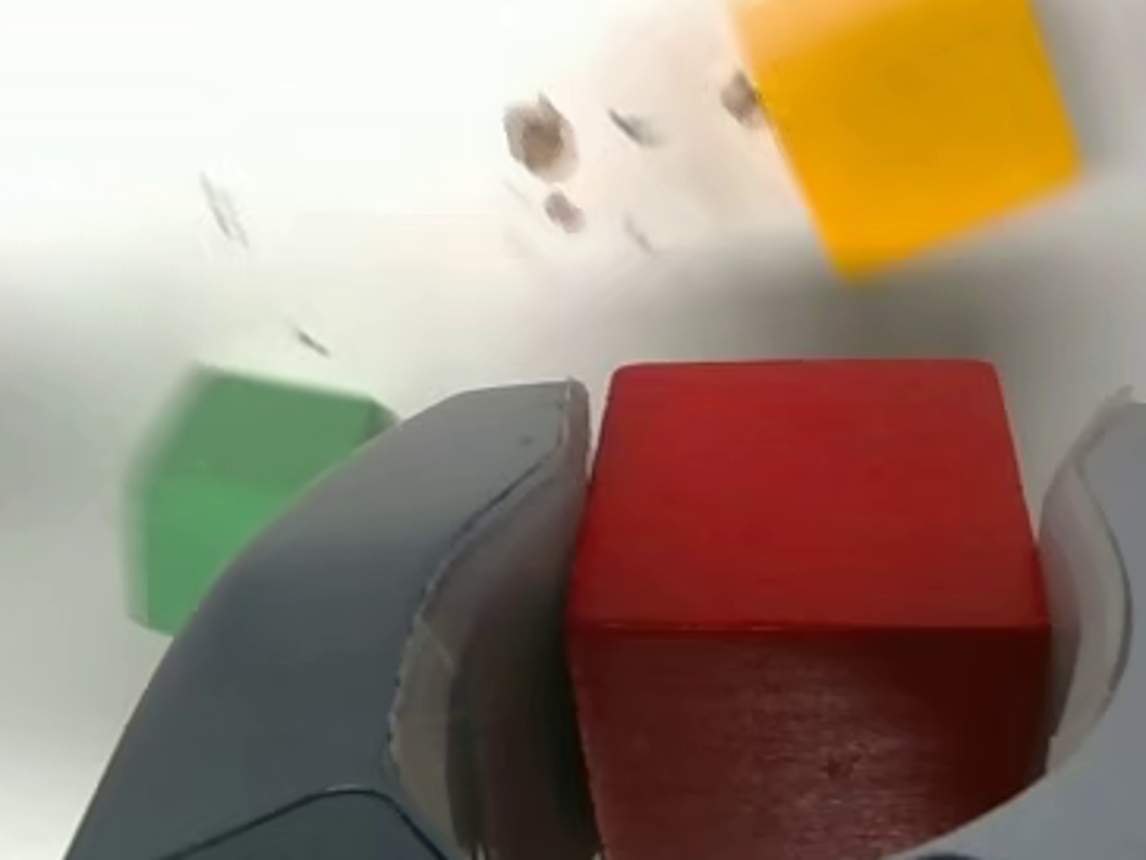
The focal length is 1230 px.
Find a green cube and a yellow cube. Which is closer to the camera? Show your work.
Green cube: pixel (240, 445), depth ~ 24.2 cm
Yellow cube: pixel (898, 61), depth ~ 17.9 cm
Compare the depths: 17.9 < 24.2
Closer to the camera: yellow cube
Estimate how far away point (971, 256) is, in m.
0.238
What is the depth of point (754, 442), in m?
0.125
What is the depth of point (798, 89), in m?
0.181
